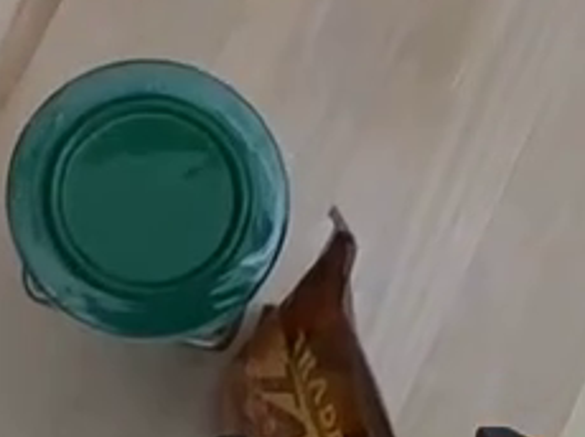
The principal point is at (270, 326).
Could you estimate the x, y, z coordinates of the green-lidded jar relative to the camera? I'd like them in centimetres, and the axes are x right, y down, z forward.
[-2.0, -2.0, 12.9]
